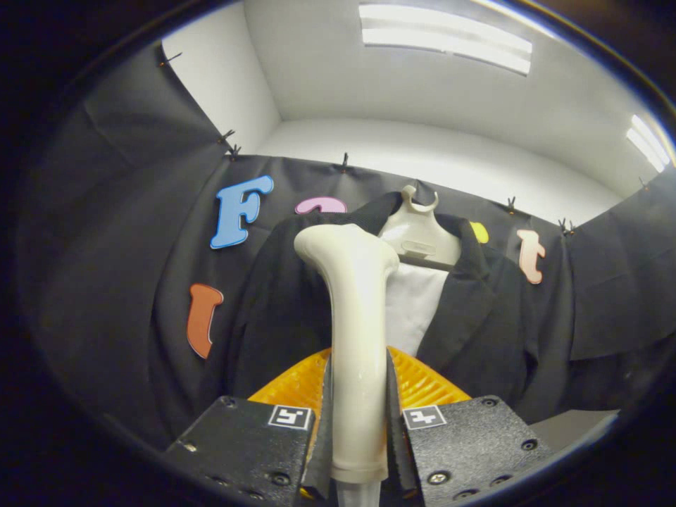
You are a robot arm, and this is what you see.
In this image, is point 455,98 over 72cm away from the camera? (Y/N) Y
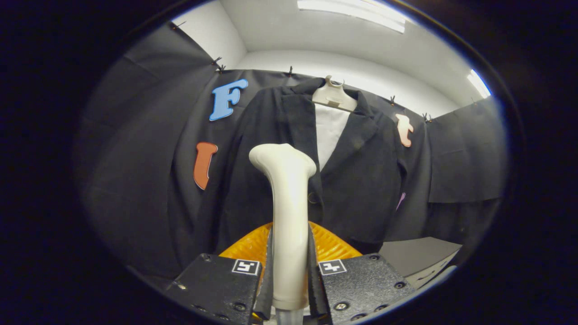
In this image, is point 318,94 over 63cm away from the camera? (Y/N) N
